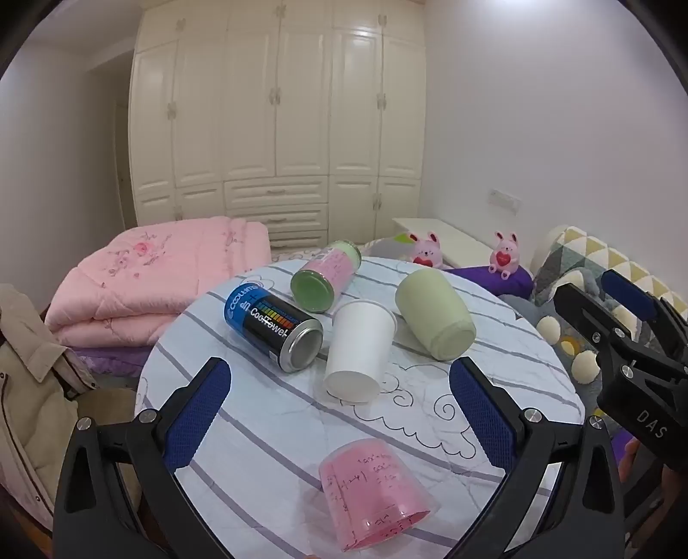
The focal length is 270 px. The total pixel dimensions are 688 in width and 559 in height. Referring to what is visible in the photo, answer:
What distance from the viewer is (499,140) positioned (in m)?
1.107

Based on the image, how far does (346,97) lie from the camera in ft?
5.224

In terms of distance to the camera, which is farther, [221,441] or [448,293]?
[448,293]

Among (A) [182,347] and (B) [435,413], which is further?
(A) [182,347]

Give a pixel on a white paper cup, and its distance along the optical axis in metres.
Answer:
[359,351], 0.230 metres

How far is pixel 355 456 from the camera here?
141mm

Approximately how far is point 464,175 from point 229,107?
5.474 ft

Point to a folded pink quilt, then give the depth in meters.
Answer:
(159, 284), 0.714 meters

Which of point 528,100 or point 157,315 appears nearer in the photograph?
point 157,315

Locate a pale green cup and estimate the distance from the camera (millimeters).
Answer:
[434,320], 276 millimeters

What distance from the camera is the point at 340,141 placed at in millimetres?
1754

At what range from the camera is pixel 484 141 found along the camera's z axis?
1228 millimetres

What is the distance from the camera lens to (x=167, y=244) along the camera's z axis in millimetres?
1009

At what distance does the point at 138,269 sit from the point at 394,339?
925 millimetres

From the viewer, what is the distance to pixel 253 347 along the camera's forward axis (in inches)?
11.70

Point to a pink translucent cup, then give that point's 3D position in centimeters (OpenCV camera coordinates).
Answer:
(374, 490), at (2.0, 11.5, 11.3)

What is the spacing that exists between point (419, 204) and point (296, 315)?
2.098 meters

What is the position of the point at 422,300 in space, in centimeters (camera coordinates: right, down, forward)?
(9.8, 2.0, 30.1)

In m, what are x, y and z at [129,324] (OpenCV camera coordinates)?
(-0.682, 0.134, 0.662)

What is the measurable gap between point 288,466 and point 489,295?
41.4cm

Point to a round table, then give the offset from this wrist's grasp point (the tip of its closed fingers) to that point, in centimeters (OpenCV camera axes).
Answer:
(267, 430), offset (-6.2, 9.5, 7.2)

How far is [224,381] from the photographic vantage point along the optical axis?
0.101 m
